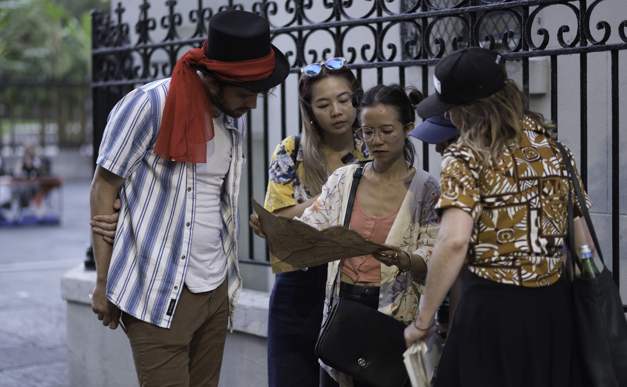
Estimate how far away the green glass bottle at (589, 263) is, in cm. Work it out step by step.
Endpoints: (588, 244), (590, 278)
Actual span ≈ 11.8 cm
Span in pixels = √((590 − 588)² + (278 − 244)²) = 34 px
Focal length ≈ 600 px
Depth = focal length × actual span ÷ span in pixels = 600 × 11.8 ÷ 34 = 208.2 cm
